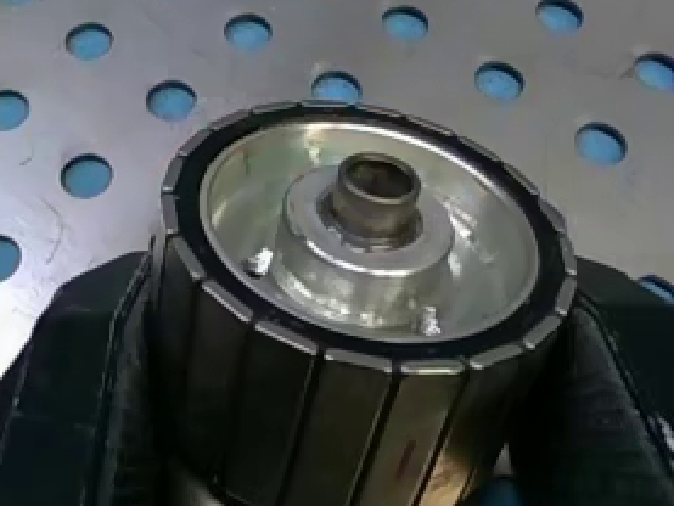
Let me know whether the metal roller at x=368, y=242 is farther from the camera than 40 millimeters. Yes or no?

Yes.

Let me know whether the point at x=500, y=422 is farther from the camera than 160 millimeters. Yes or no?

No.

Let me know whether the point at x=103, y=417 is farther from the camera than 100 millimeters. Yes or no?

No.

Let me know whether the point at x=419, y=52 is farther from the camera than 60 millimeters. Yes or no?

Yes.

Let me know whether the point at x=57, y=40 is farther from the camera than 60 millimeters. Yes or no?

Yes.

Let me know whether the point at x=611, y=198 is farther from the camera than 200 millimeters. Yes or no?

No.

